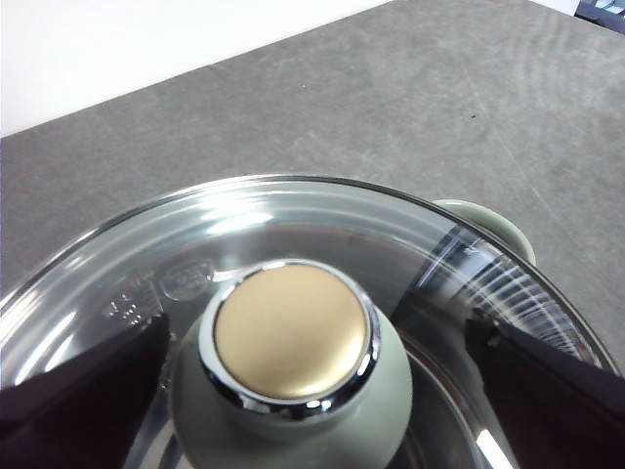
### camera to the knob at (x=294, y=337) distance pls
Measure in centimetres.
10.9 centimetres

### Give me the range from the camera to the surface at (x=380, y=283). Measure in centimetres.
22.0 centimetres

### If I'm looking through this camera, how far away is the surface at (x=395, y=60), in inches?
23.0 inches

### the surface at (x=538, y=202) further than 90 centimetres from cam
Nope

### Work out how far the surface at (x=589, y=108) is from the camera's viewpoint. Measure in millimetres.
522 millimetres

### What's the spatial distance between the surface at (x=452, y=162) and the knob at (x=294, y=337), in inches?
15.0 inches

